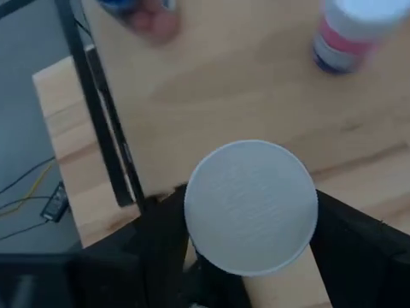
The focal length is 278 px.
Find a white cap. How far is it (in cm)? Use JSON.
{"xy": [250, 208], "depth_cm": 8.7}
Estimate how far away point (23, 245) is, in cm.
133.0
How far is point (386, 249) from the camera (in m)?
0.062
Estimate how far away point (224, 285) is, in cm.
33.1
